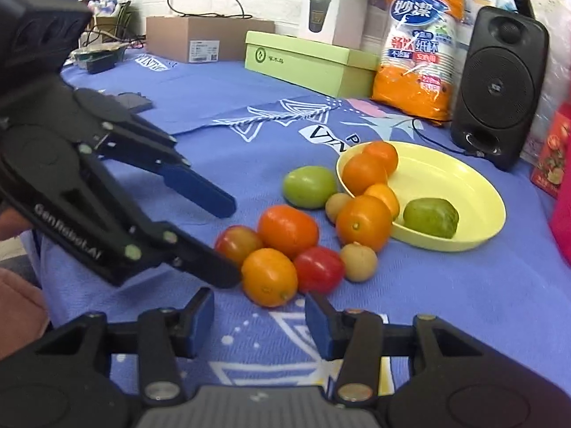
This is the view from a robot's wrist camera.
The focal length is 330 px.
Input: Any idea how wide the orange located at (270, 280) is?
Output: Around 2.9 cm.
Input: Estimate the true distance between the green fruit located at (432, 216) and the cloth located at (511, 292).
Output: Around 9.5 cm.
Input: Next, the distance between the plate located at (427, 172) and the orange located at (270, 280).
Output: Around 27.4 cm.
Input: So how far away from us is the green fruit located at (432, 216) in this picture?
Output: Around 23.0 cm.
